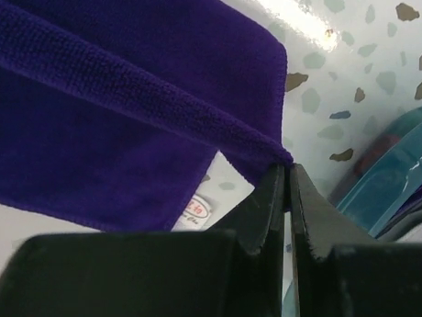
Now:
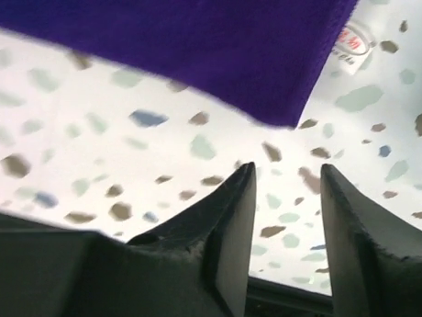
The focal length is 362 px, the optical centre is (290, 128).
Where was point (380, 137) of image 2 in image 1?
hidden
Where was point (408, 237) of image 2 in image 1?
on the gripper
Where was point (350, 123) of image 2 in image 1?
hidden
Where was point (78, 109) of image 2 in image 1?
out of view
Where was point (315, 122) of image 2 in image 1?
hidden
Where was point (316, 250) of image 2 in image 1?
out of view
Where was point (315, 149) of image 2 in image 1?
hidden
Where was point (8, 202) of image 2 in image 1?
out of view
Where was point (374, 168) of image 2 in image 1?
hidden
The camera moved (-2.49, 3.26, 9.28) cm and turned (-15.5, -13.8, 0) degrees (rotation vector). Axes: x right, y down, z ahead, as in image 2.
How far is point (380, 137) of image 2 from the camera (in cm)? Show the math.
Match in image 1: hidden, so can't triangulate
Estimated depth: about 22.9 cm
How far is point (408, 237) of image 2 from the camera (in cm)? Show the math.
Match in image 1: it moves with the camera, so can't triangulate
Estimated depth: about 7.6 cm
